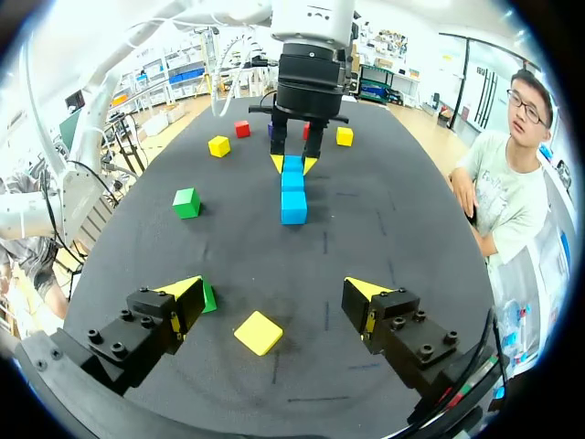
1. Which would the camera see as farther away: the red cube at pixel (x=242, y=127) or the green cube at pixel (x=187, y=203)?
The red cube
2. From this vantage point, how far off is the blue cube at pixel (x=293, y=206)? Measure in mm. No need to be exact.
229 mm
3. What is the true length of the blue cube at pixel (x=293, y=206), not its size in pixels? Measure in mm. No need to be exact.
41 mm
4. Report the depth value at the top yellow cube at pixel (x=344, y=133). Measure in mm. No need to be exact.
358 mm
